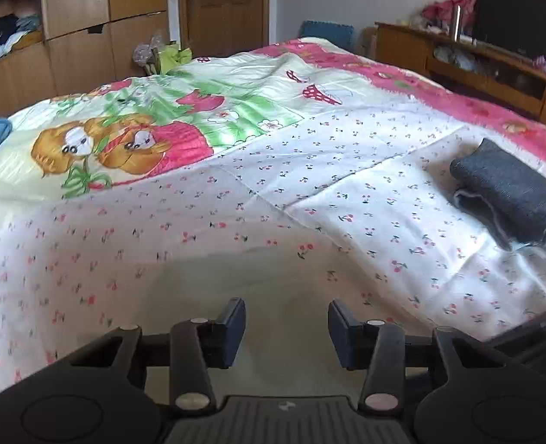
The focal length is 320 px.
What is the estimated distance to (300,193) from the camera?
40.6 cm

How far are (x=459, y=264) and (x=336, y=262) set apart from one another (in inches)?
5.87

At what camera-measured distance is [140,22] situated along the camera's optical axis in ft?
5.469

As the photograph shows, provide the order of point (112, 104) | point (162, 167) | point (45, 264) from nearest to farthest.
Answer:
1. point (45, 264)
2. point (162, 167)
3. point (112, 104)

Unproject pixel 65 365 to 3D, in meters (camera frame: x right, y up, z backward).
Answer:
(-0.053, -0.035, -0.063)

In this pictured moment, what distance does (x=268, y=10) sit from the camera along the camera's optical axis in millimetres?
2673

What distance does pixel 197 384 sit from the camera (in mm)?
65

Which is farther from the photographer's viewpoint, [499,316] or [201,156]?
[201,156]

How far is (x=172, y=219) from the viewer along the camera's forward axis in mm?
335

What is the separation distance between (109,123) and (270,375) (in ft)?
1.865

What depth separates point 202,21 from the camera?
238.4 cm

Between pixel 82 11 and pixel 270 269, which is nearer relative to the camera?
pixel 270 269

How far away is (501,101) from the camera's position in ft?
3.529

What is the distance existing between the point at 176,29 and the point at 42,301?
8.909 ft

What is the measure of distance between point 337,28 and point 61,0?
6.598 ft

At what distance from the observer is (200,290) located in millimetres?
273

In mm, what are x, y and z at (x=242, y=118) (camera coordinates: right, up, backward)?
(-58, 195, -583)

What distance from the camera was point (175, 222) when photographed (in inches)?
12.99

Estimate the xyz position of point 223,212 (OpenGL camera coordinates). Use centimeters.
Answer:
(-5.8, 1.1, -37.1)

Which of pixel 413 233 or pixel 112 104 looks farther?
pixel 112 104

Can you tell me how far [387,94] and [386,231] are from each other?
56.6cm

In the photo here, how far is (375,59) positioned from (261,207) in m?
1.654

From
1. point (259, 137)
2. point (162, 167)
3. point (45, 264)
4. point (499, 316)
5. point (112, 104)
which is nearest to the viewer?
point (499, 316)
